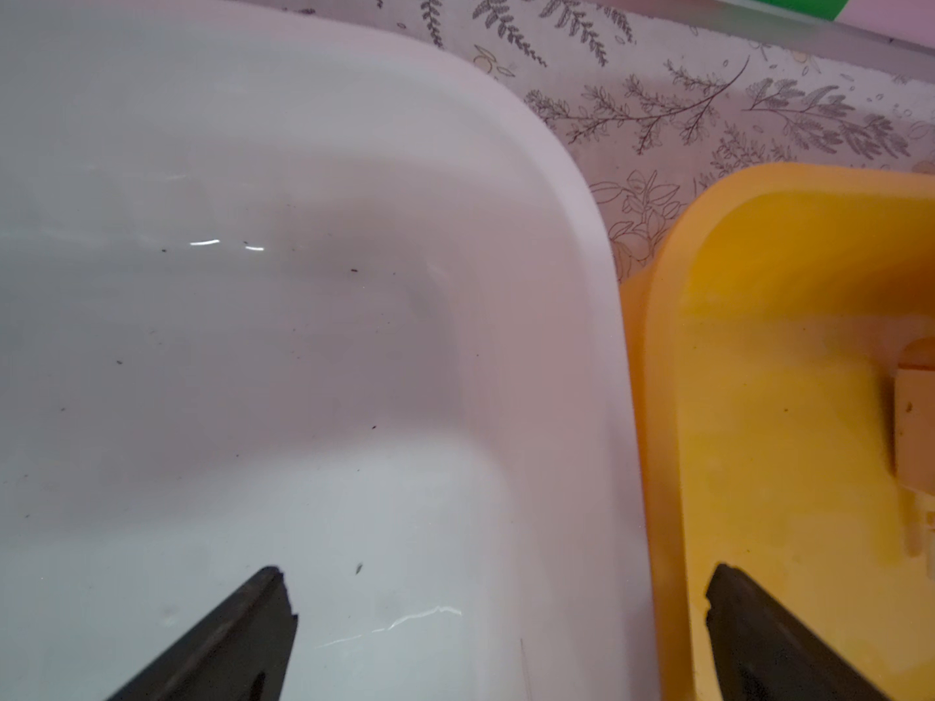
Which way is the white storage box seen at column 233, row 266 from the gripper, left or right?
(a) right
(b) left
b
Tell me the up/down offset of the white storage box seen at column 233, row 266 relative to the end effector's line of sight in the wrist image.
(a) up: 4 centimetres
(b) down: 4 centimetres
a
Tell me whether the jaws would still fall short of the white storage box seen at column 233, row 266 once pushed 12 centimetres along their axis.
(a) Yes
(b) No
b
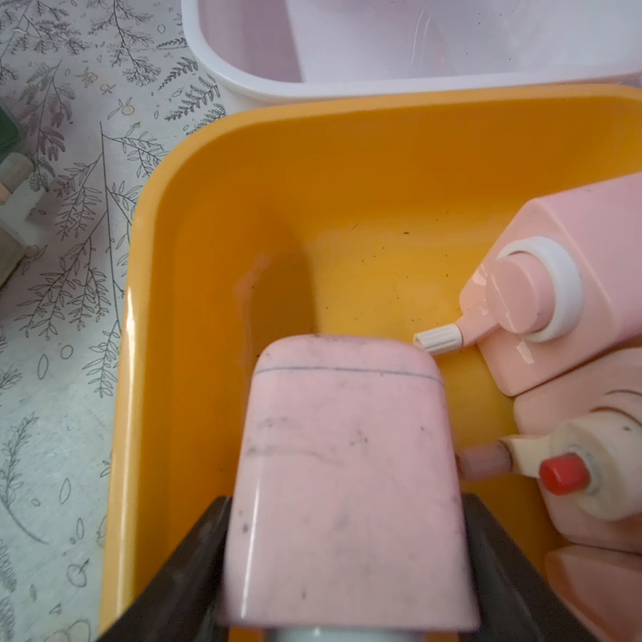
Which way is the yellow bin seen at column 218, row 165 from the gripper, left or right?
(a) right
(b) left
b
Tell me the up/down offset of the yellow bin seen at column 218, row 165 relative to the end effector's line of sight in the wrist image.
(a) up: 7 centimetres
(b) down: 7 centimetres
a
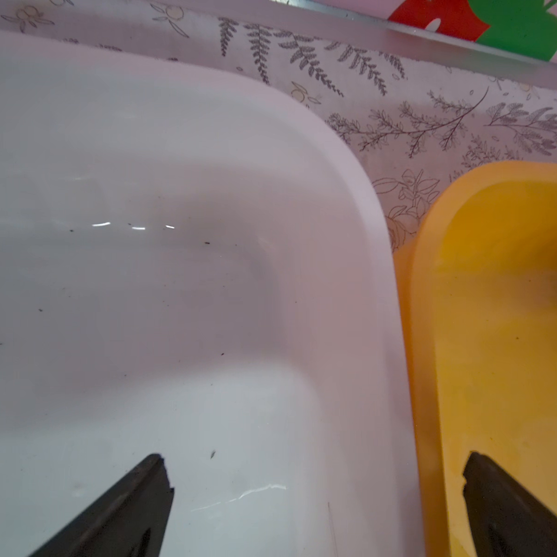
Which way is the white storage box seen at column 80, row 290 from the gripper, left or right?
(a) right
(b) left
b
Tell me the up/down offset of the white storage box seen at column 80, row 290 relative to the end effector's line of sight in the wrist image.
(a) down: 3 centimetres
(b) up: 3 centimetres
b
